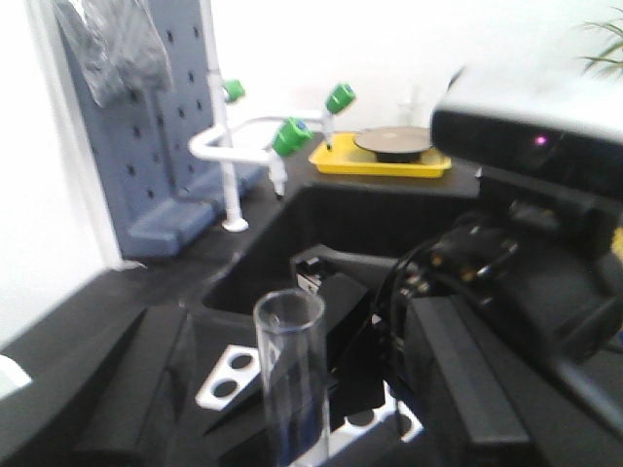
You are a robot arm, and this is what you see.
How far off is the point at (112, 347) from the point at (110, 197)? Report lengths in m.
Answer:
The straight-line distance between the point at (110, 197) and the point at (112, 347) is 0.731 m.
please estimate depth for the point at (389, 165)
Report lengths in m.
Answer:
The camera is separated from the point at (389, 165) by 1.100 m.
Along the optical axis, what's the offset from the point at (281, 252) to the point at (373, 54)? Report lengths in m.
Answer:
In this image, the point at (373, 54) is behind the point at (281, 252) by roughly 0.387 m.
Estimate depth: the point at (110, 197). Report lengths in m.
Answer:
Measured from the camera, the point at (110, 197) is 0.774 m away.
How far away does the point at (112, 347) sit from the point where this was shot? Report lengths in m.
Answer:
In camera coordinates, the point at (112, 347) has a depth of 0.096 m.
